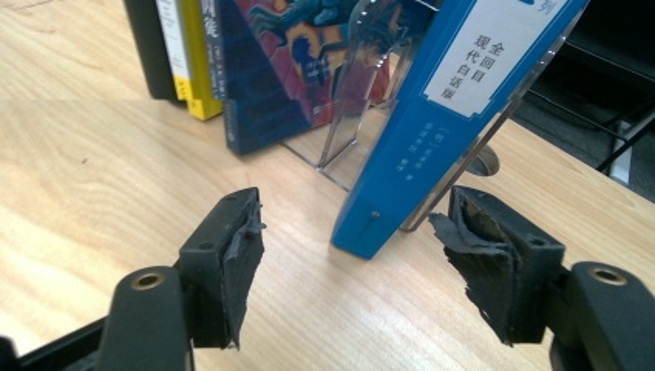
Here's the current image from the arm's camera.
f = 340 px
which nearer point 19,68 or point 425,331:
Point 425,331
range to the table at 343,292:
19.9cm
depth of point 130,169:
22.1cm
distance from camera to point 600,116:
163.3cm
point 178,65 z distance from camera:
22.6cm
